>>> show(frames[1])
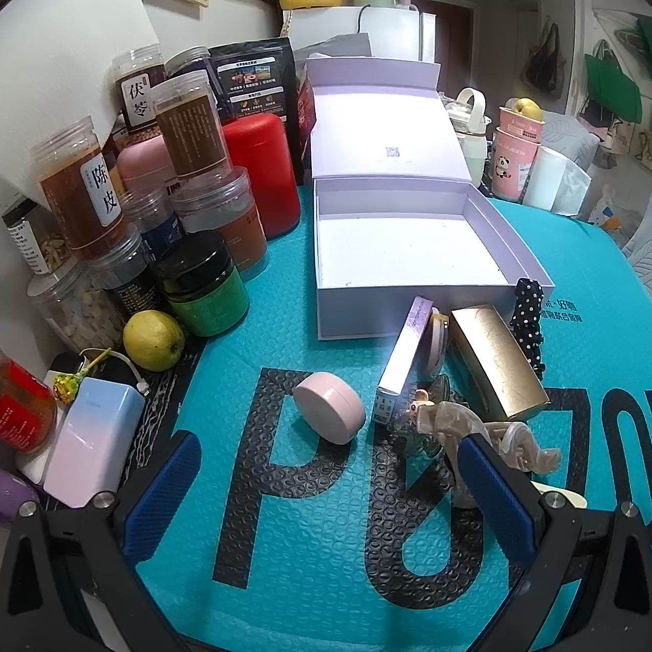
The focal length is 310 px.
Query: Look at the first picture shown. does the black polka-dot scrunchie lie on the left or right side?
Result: Right.
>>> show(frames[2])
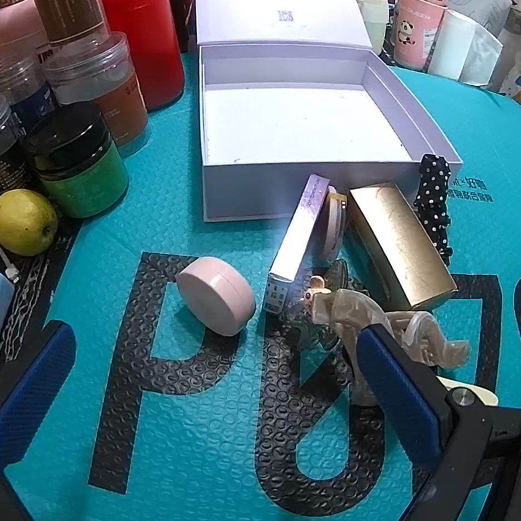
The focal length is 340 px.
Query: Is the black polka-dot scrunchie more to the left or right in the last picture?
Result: Right.
